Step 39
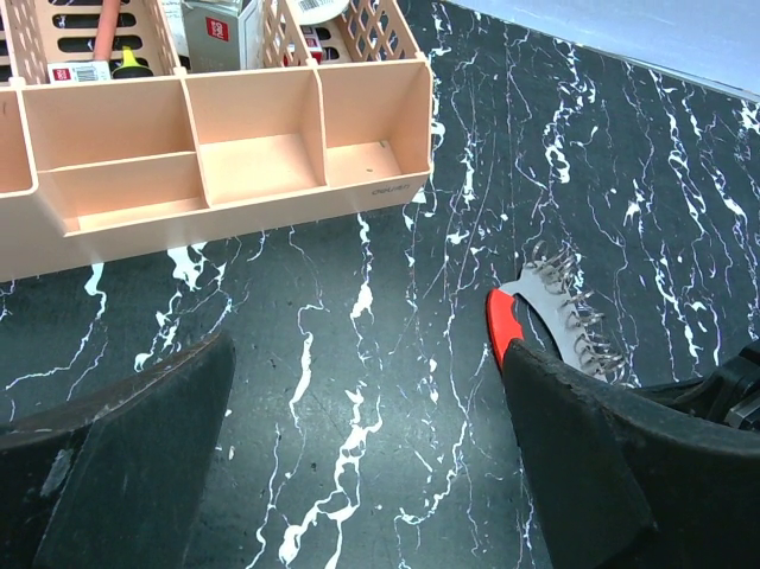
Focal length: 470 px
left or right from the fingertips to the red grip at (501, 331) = right
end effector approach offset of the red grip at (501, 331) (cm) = 12
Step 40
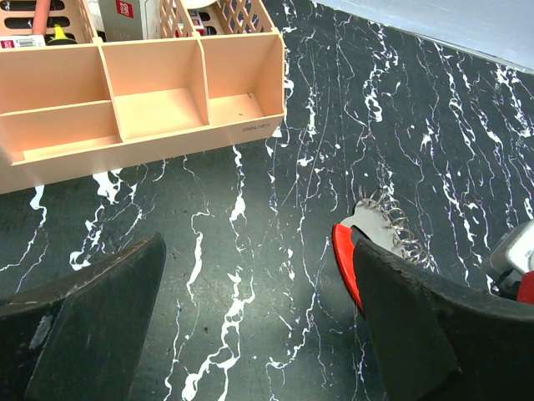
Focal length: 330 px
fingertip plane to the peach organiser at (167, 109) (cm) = 19
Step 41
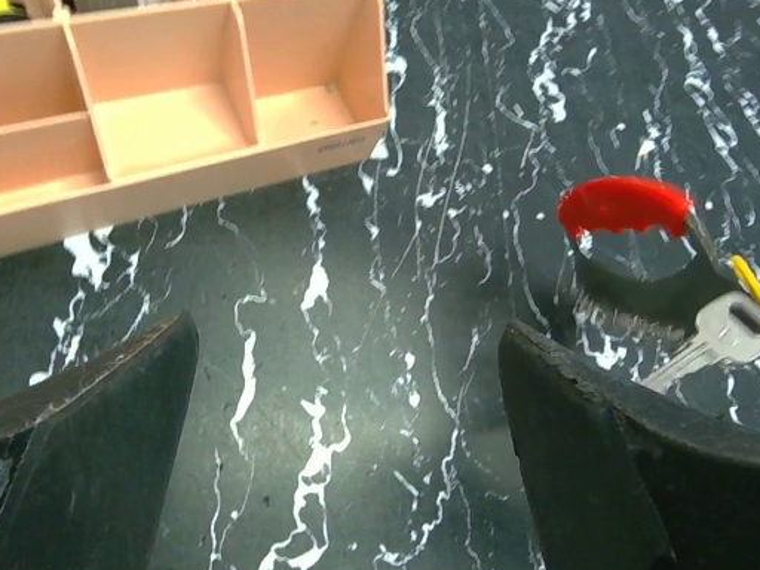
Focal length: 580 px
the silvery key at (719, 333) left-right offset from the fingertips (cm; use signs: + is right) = +15
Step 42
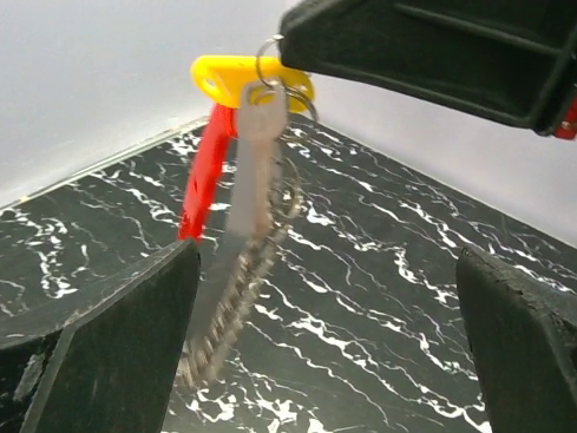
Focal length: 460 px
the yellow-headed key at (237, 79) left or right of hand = left
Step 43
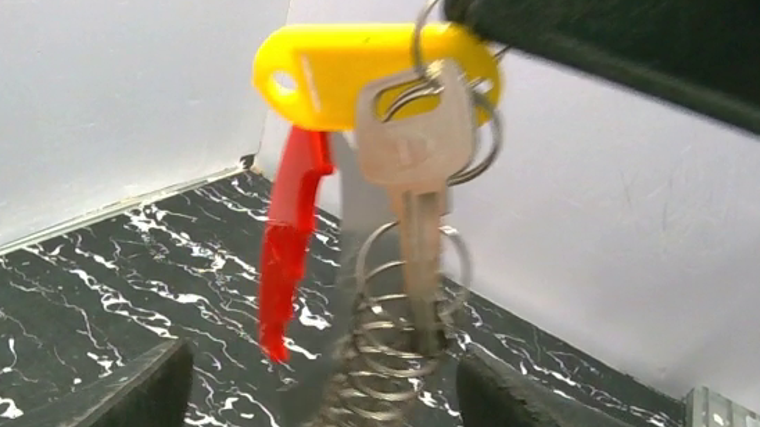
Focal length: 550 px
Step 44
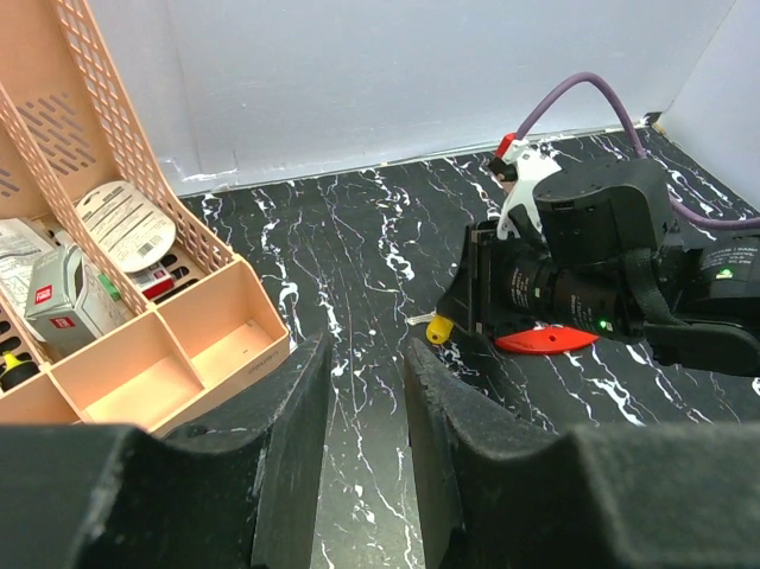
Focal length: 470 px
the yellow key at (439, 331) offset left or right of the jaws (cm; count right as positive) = +7
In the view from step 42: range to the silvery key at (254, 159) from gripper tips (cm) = 4
